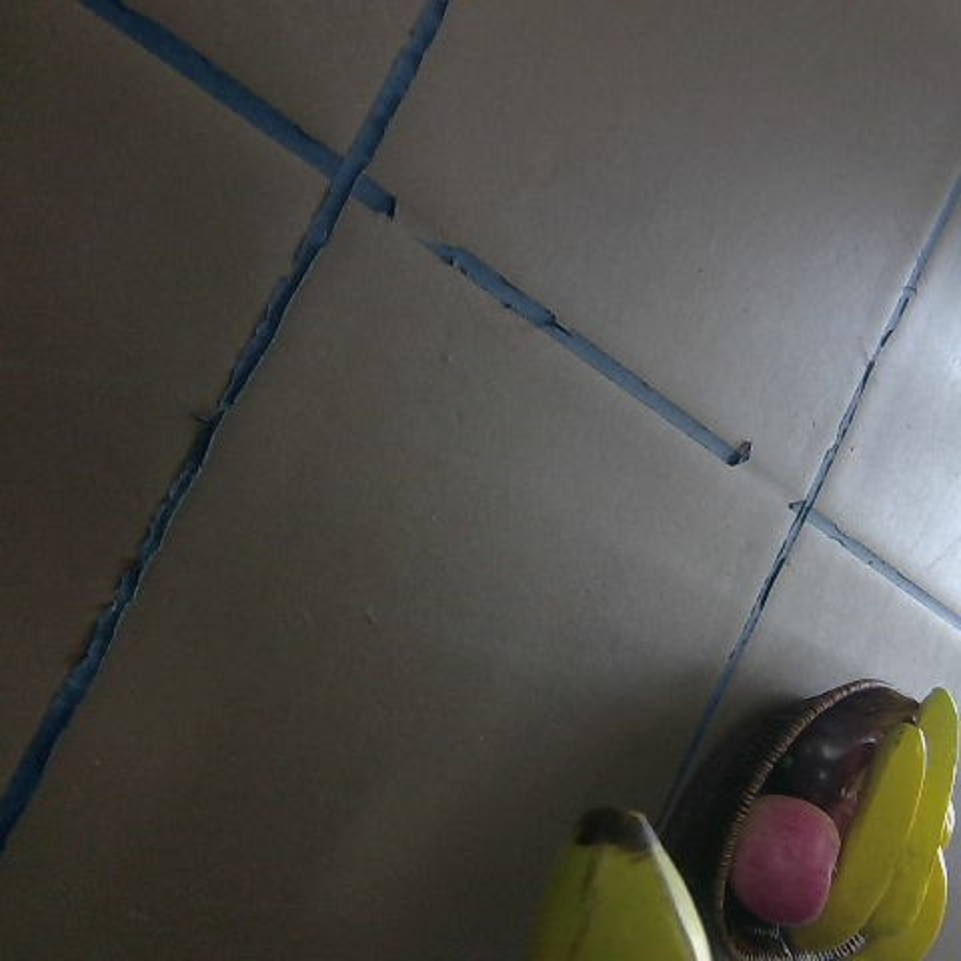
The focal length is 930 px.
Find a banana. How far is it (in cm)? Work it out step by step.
Location: (893, 779)
Edge pixels: (847, 832), (900, 857)
Apparent size = sqrt((900 - 847)^2 + (857 - 832)^2) = 59 px
Actual size ≈ 4.0 cm
Distance from the camera = focal length * actual size / apparent size = 930 * 4.0 / 59 = 63.1 cm
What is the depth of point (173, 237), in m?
0.331
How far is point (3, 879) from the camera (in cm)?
35.0
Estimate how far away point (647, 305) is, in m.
0.493
